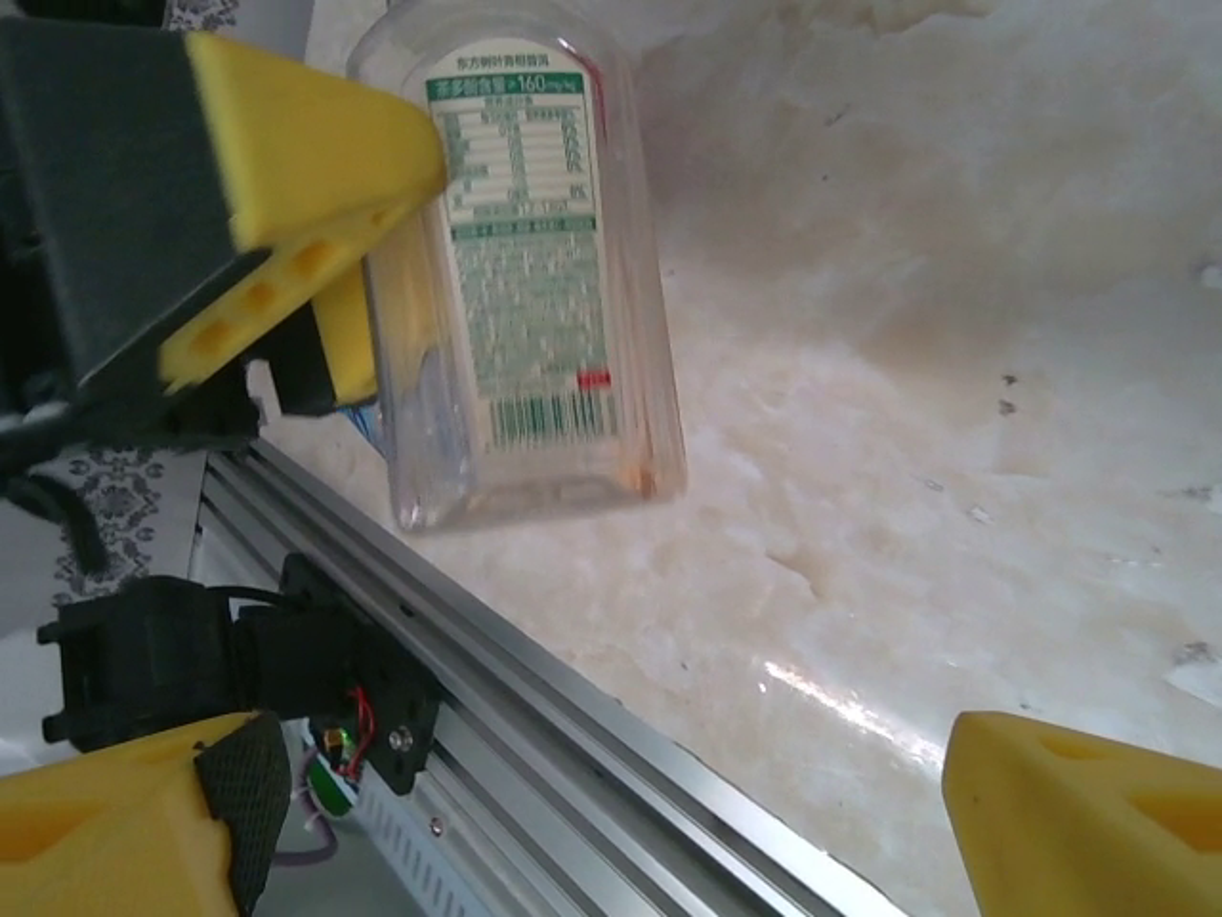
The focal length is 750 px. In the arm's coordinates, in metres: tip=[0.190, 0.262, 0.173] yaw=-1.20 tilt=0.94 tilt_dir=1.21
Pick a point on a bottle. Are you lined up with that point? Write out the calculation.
Bottle: pixel (527, 396)
Where the gripper would land if lowered straight down: (1029, 639)
Gap right in the picture ≈ -0.036 m
Gap up in the picture ≈ 0.053 m
Picture right, in the arm's axes = (cos(yaw), sin(yaw)) = (cos(-1.20), sin(-1.20)) = (0.362, -0.932)
Picture up, in the arm's axes = (-sin(yaw), cos(yaw)) = (0.932, 0.362)
Move = gap right × picture right + gap up × picture up = -0.036 × (0.362, -0.932) + 0.053 × (0.932, 0.362) = (0.036, 0.053) m
Goal = tip + move = (0.190, 0.262) + (0.036, 0.053) = (0.226, 0.315) m
Distance to move = √(0.036² + 0.053²) = 0.064 m
Lined up (within 0.02 m)? 0.064 ≥ 0.02, so no
